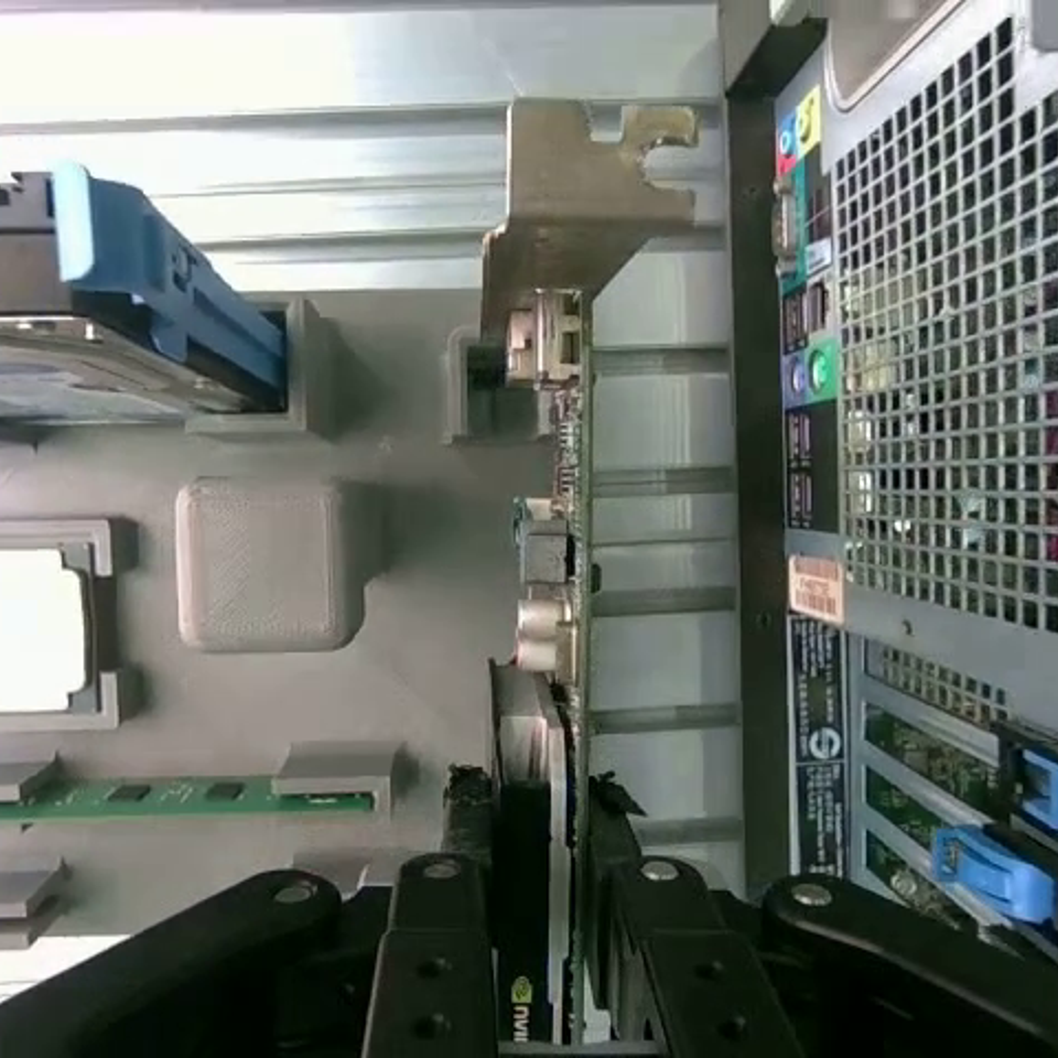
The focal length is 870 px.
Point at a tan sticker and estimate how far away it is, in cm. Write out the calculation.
Pixel: (816, 578)
Endpoints: (816, 558), (816, 618)
Apparent size = 618 - 558 = 60 px
Physical size ≈ 1.8 cm
Depth = focal length * physical size / apparent size = 870 * 1.8 / 60 = 26.1 cm
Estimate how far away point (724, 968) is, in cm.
8.2
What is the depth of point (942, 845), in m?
0.172
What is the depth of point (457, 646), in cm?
28.5
